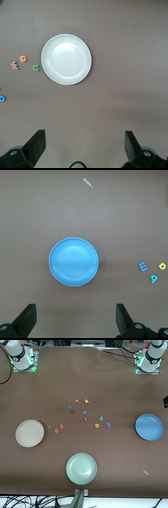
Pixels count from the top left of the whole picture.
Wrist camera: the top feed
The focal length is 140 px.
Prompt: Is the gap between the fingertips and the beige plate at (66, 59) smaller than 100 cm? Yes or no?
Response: Yes

